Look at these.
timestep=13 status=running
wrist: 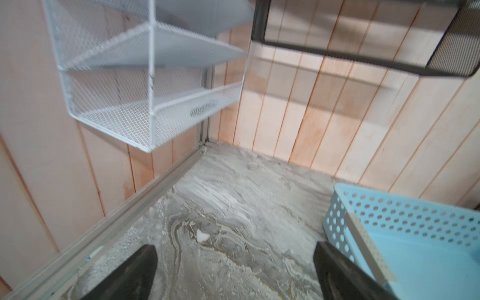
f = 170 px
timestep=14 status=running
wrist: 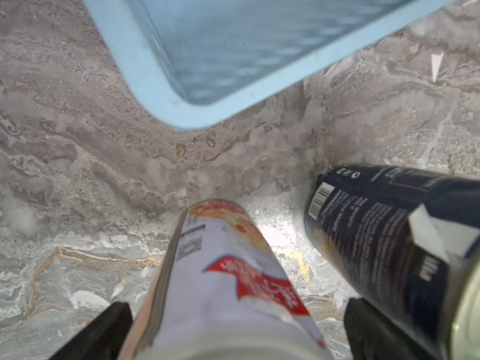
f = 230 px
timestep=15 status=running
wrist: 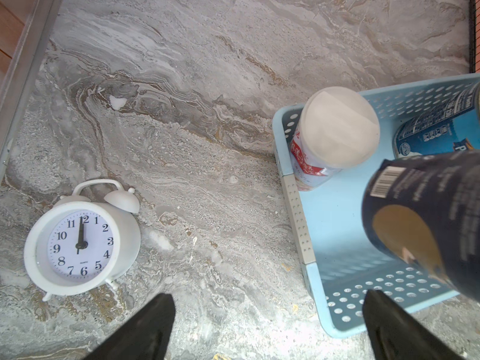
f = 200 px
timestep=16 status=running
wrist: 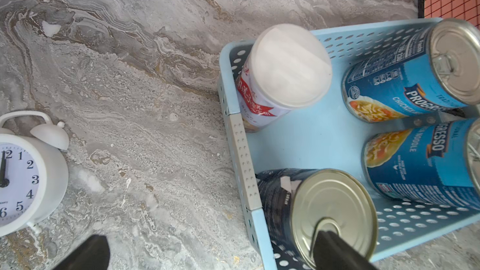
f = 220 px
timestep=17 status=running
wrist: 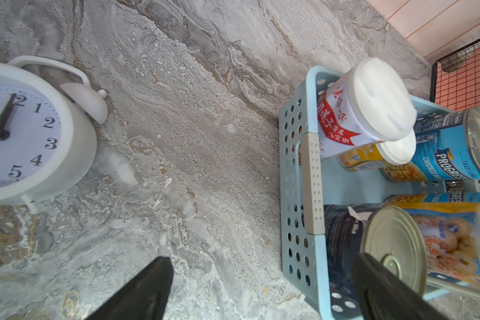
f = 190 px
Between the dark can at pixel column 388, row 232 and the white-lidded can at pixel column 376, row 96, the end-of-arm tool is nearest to the dark can.
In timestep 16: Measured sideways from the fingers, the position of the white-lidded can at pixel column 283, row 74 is 5.3 centimeters to the right.
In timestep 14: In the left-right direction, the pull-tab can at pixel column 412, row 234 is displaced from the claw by 6.6 centimeters to the right.
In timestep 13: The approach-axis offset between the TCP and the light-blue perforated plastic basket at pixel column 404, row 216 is 15.4 centimeters.
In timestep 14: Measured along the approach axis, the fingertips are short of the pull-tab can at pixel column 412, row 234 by 0.6 centimeters.
